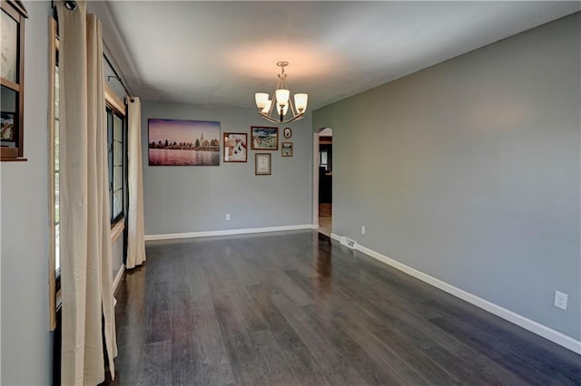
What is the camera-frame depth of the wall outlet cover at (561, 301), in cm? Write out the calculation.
Edge pixels: (561, 291), (561, 309)
Physical size across the view: about 13.8 cm
Size in pixels = 309 - 291 = 18 px
Focal length: about 330 px
Depth = focal length * physical size / size in pixels = 330 * 13.8 / 18 = 253.0 cm
